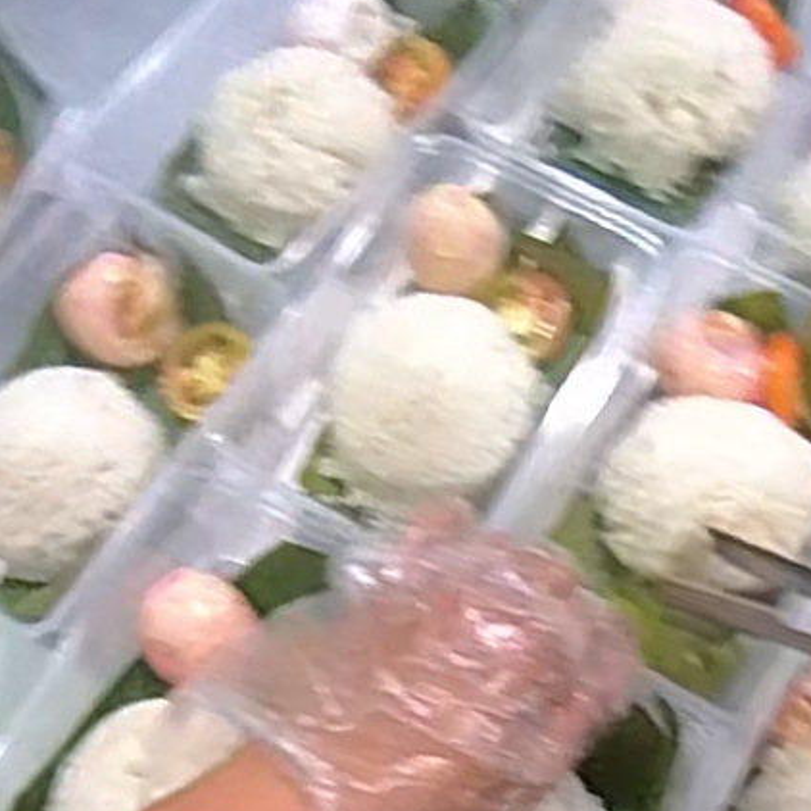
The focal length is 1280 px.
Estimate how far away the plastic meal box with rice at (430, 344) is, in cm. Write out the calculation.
Endpoints: (562, 175), (291, 539)
Real span ≈ 18.3 cm
Apparent span = √((562 − 291)² + (539 − 175)²) = 454 px
Depth = focal length × real span ÷ apparent span = 1280 × 18.3 ÷ 454 = 51.6 cm
